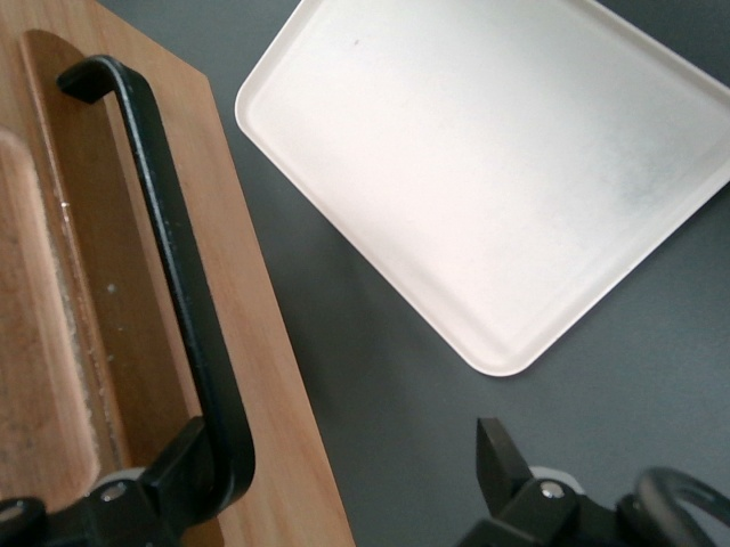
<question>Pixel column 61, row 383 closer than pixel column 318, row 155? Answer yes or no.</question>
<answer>yes</answer>
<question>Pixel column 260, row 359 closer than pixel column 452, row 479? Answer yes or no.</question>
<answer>yes</answer>
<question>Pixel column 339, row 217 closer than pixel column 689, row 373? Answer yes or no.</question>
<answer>no</answer>
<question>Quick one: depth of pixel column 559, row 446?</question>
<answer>around 0.345m</answer>
